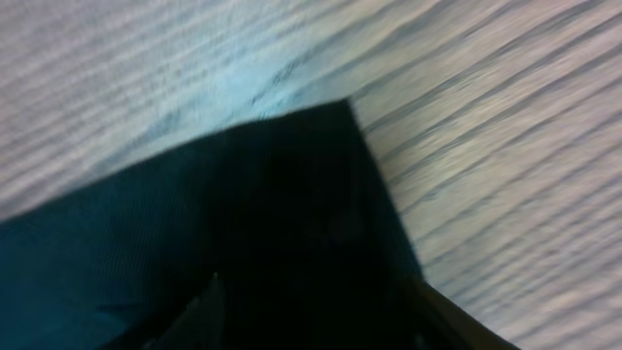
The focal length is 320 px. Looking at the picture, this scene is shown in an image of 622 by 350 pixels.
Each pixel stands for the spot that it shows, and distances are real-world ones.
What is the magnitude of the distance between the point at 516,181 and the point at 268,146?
0.284 ft

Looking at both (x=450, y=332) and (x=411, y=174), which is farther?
(x=411, y=174)

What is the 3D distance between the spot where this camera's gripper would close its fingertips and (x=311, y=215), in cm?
2.3

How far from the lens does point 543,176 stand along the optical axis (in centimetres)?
11.0

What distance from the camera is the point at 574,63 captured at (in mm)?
108

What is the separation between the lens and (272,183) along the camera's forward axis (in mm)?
102

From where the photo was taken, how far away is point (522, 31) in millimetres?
106

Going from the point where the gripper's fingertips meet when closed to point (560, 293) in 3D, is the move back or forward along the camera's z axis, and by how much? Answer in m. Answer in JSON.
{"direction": "forward", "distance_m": 0.018}

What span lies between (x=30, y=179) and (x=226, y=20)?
81 mm

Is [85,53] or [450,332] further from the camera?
[85,53]

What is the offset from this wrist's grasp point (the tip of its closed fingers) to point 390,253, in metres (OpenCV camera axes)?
(0.028, -0.008, 0.011)

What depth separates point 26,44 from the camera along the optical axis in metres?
0.10

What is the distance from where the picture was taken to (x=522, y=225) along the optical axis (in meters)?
0.11

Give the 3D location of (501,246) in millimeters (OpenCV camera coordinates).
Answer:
(68, 26, 110)

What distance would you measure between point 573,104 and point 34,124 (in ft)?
0.59

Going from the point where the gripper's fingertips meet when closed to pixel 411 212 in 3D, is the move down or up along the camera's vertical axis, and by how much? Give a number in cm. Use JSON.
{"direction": "up", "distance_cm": 2.2}

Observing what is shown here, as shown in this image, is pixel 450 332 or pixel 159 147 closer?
pixel 450 332

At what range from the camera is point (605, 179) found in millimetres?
111

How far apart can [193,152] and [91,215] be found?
0.128 feet

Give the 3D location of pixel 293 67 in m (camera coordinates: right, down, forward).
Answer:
(-0.005, -0.035, 0.103)

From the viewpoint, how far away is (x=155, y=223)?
10.3 cm

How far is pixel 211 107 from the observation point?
0.334ft

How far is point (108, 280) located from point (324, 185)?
7.9 cm

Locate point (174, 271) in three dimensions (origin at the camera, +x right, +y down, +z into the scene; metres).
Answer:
(-0.045, 0.033, 0.105)
